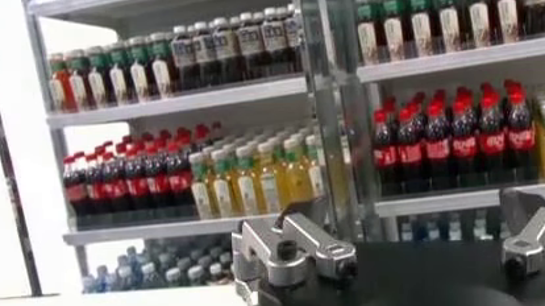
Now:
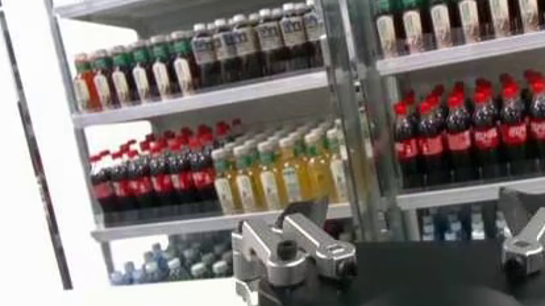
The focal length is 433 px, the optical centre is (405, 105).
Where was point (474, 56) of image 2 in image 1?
[454, 65]
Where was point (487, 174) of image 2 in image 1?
[465, 183]
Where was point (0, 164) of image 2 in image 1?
out of view
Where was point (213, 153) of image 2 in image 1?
[191, 157]
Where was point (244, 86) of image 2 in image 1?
[223, 90]
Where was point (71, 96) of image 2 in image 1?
[47, 96]
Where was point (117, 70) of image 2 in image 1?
[94, 71]
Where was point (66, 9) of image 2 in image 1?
[42, 7]
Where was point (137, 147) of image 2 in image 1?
[113, 149]
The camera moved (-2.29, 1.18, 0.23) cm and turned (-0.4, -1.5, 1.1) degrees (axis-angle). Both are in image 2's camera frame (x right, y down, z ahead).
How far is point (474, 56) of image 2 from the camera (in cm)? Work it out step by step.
Match in image 1: (454, 65)
Lens distortion: small
Corrected for the turn = (454, 65) rotated by (0.4, 1.5, -1.1) degrees = (465, 61)
Disparity in x = 465 - 474 = -9 px, too small to triangulate
Depth by eye ~ 109.5 cm
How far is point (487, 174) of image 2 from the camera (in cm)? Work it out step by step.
Match in image 1: (465, 183)
Lens distortion: small
Corrected for the turn = (465, 183) rotated by (0.4, 1.5, -1.1) degrees = (478, 179)
Disparity in x = 478 - 487 = -9 px, too small to triangulate
Depth by eye ~ 111.0 cm
